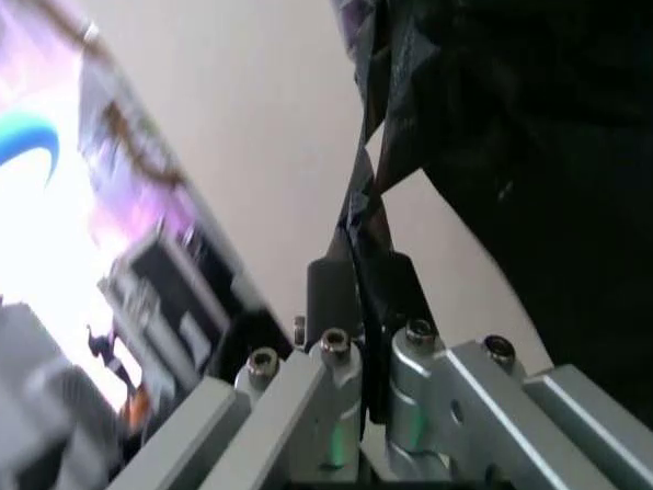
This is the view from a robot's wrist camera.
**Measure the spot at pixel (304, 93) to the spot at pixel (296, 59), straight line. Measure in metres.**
About 0.030 metres apart.

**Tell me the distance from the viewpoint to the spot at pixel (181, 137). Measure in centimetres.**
Close to 63.0 centimetres.

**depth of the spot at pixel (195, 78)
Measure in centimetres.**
Maybe 53.3 centimetres.

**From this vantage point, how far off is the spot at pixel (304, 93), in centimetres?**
Depth: 42.8 centimetres.

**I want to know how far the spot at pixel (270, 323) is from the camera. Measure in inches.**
Depth: 30.3 inches.

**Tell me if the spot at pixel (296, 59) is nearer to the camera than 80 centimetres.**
Yes

